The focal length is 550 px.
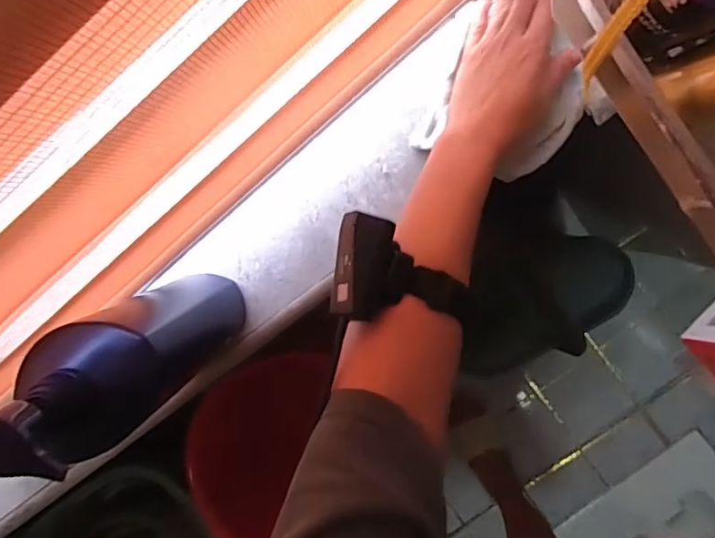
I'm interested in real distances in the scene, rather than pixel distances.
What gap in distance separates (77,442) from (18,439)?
0.063 m

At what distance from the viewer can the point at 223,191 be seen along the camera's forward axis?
0.387 meters

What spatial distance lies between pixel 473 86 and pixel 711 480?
1148 millimetres

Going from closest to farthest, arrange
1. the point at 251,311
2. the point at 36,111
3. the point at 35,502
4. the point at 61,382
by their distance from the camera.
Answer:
1. the point at 36,111
2. the point at 61,382
3. the point at 251,311
4. the point at 35,502

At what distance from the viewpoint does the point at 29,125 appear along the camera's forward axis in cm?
16.0

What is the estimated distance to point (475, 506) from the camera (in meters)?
1.213

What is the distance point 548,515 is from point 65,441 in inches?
44.88

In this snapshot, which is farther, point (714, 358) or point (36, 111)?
point (714, 358)

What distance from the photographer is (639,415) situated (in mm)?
1193

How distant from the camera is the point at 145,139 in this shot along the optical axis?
227 mm

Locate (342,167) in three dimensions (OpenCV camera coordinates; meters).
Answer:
(-0.014, -0.099, 0.526)

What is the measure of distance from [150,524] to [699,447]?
1091mm

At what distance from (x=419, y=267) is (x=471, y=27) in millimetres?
243

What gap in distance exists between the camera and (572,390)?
119.1 centimetres

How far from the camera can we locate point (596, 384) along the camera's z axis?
119.1 cm

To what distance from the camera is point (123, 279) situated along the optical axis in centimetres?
38.6

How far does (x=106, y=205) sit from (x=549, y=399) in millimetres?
1107

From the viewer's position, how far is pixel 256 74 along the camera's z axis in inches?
9.89

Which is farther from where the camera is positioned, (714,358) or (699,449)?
(699,449)

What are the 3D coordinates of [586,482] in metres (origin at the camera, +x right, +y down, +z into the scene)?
(0.493, 0.455, 1.215)

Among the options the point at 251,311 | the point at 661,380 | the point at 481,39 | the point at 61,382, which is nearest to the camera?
the point at 61,382

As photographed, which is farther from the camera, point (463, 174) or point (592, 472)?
point (592, 472)

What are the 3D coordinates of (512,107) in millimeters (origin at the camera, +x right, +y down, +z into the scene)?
(127, -132, 442)
